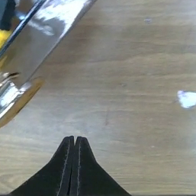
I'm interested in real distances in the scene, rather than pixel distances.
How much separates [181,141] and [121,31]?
105 millimetres

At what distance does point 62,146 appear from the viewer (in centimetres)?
13.0

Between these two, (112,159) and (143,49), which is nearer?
(143,49)

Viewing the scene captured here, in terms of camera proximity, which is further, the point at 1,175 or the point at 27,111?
the point at 1,175

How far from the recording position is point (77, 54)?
0.856ft

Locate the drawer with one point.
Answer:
[42, 11]

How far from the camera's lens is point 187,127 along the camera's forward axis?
0.820 feet

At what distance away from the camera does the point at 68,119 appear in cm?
27.6

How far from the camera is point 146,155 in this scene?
0.264m

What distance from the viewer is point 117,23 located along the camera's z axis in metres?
0.247

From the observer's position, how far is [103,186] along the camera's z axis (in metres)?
0.085

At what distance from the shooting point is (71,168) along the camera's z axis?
3.99 inches

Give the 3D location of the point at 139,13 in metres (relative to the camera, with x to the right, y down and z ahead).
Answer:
(0.033, -0.067, 0.241)

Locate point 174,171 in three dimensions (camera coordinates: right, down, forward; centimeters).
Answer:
(6.6, 6.4, 26.0)

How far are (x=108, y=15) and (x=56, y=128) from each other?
4.41 inches

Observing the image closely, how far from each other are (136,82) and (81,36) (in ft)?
0.201

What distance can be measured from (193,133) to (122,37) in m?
0.098

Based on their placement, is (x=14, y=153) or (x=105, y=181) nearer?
(x=105, y=181)
